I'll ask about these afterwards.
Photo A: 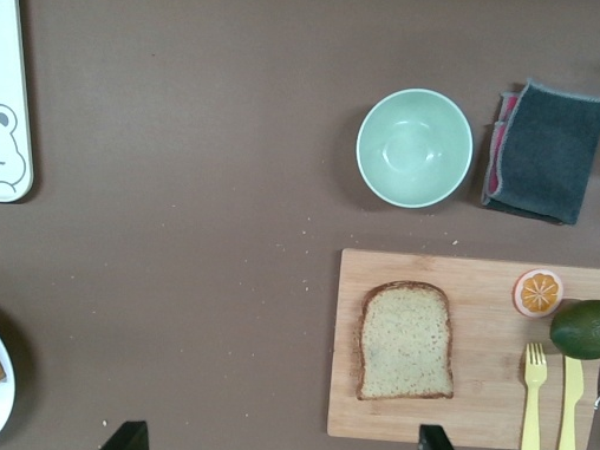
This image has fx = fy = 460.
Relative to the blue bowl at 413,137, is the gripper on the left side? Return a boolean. true
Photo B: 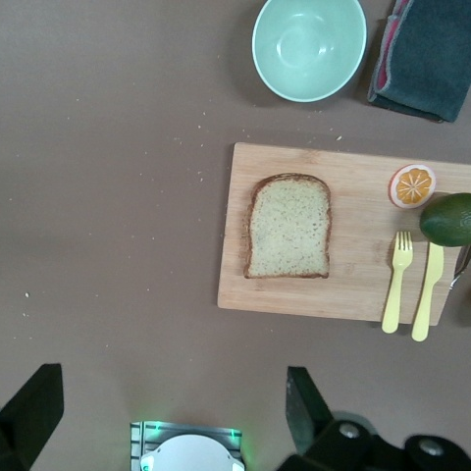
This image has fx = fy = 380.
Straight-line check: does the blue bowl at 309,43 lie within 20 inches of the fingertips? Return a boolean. true
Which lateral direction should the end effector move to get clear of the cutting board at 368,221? left
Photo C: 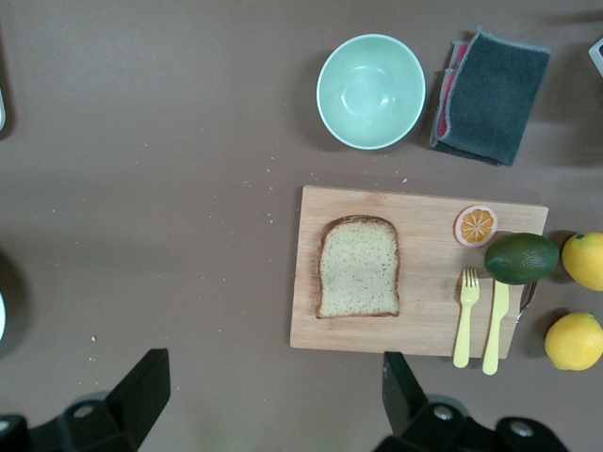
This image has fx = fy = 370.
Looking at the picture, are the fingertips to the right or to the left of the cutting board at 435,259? left
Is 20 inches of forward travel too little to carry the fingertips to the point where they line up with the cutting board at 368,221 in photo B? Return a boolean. false
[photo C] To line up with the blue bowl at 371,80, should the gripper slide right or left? right
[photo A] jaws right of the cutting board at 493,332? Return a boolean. false
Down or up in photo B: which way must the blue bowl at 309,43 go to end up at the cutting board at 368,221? down
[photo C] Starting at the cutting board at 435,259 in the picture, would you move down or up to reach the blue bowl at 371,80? up
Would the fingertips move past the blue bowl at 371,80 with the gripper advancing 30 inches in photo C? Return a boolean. true
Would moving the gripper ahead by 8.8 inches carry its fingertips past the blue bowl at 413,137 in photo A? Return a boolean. false
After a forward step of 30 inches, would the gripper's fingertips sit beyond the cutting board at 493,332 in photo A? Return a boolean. true
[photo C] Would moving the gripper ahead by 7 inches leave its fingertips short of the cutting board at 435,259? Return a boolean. true
